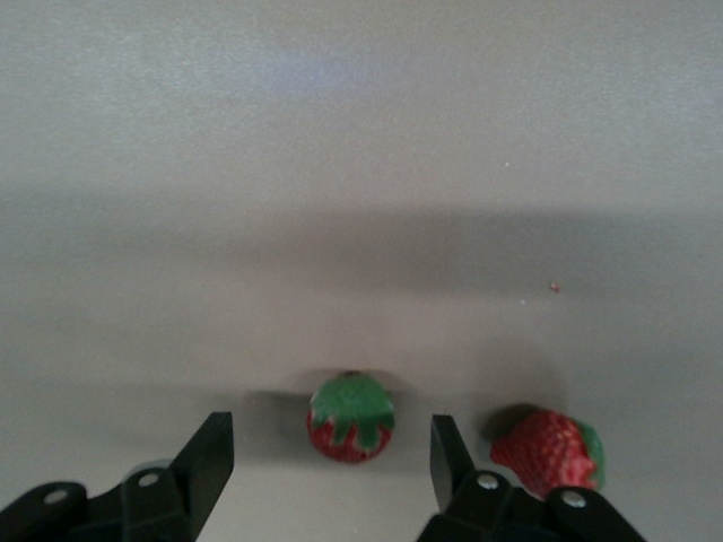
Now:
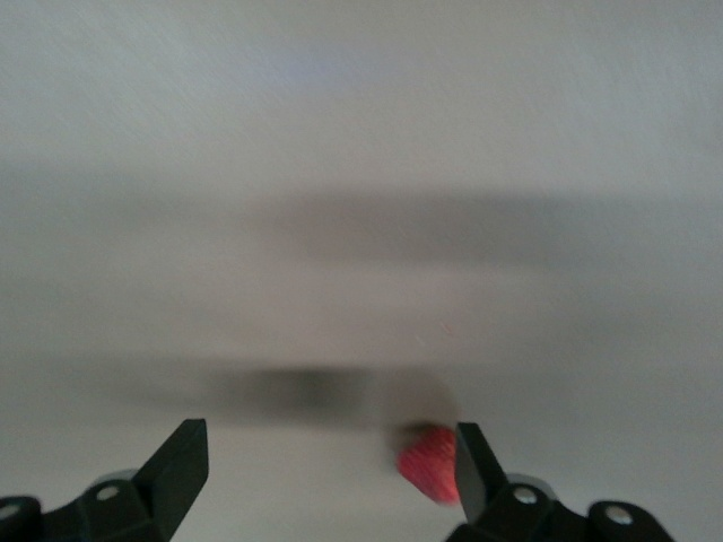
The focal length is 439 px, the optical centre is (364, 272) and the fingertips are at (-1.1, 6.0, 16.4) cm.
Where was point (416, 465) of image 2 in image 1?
[520, 454]
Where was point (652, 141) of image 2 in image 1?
out of view
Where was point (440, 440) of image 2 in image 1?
[553, 427]
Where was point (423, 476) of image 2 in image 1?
[528, 464]
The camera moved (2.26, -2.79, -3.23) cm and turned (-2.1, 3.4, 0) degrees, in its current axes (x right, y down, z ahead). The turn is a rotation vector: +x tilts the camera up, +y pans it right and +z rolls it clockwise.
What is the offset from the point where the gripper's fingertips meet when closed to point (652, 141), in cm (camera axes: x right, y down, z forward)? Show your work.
In image 1: out of view, so can't triangulate
Estimated depth ~ 18.2 cm
Right of the camera ~ 12.1 cm
Down from the camera ~ -5.5 cm
Offset = (right, down, depth) - fingertips = (12.1, -5.5, 18.2) - (-1.1, 6.0, 16.4) = (13.2, -11.5, 1.8) cm
Would closing now pinch that exact spot? no
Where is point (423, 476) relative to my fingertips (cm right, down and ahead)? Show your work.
In image 1: (528, 464)
Lens distortion: small
With the camera's turn undone = (528, 464) rotated by (2.1, -3.4, 0) degrees = (497, 442)
Disparity in x = 497 - 423 = 74 px
Pixels from centre = 497 - 364 = 133 px
Depth = (focal length * move right - pixels from centre * move ahead) / disparity = (439 * 2.26 - 133 * (-3.23)) / 74 = (992.14 - (-429.59)) / 74 = 1421.73 / 74 = 19.2 cm
Right of the camera = (x - centre x) * depth / focal length = (423 - 364) * 19.2 / 439 = 2.6 cm
Down from the camera = (y - centre y) * depth / focal length = (476 - 272) * 19.2 / 439 = 8.9 cm
Offset = (right, down, depth) - fingertips = (2.6, 8.9, 19.2) - (-1.1, 6.0, 16.4) = (3.7, 2.9, 2.8) cm
Would closing now pinch that exact spot? no
